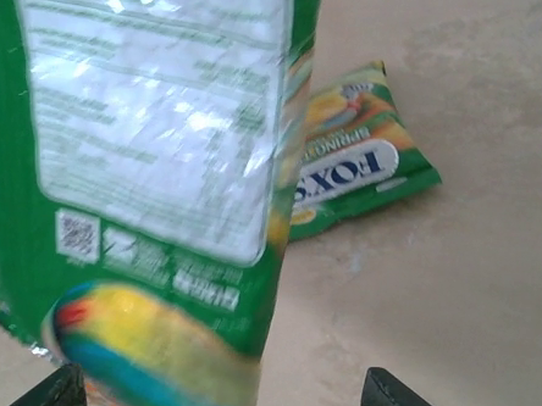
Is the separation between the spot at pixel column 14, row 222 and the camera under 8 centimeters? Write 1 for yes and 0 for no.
0
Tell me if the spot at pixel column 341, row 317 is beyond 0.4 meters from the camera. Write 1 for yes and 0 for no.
0
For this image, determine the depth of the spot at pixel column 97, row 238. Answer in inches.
~4.4 inches
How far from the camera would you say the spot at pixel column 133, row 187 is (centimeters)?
~10.3 centimeters
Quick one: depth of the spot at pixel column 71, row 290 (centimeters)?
~12.1 centimeters
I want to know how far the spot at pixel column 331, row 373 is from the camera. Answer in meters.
~0.306 meters
